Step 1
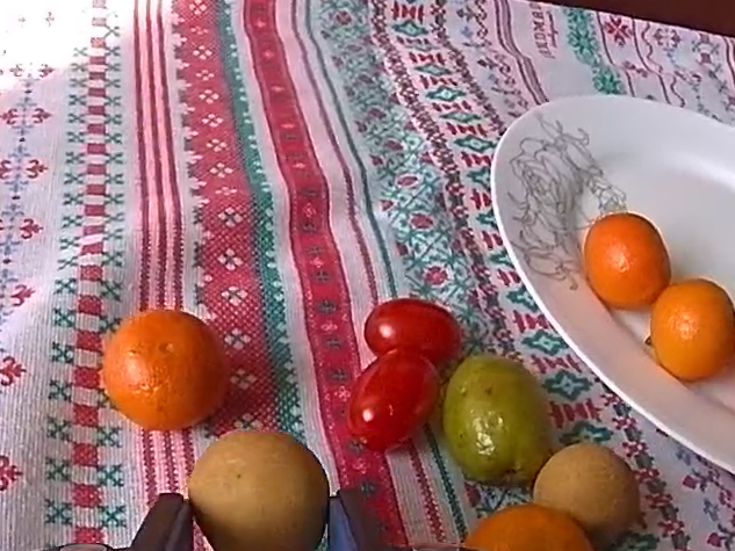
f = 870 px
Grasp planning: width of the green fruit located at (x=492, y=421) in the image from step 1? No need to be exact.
approximately 3 cm
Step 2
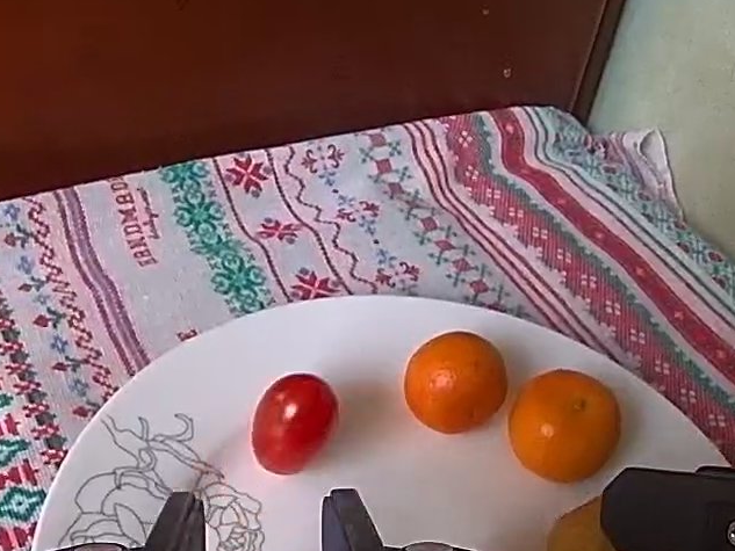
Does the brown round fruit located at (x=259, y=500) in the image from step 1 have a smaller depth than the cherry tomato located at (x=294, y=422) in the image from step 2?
yes
